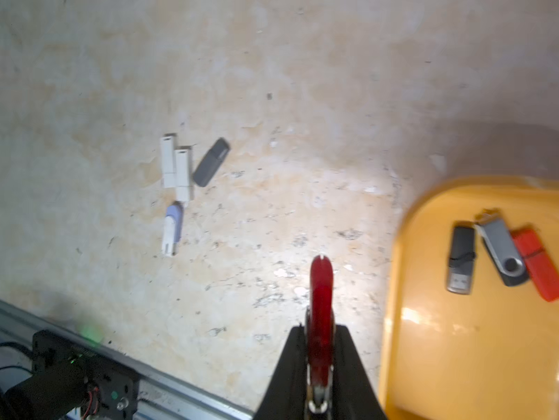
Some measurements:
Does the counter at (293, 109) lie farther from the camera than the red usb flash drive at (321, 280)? yes
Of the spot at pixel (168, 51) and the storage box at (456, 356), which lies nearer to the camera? It's the storage box at (456, 356).
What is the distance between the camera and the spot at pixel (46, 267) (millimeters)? 401 millimeters or so.
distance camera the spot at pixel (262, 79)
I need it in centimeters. I'd say 24.6 centimeters.
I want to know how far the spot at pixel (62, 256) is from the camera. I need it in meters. It's about 0.386 meters away.
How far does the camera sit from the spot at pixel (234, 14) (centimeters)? Approximately 25.2 centimeters.
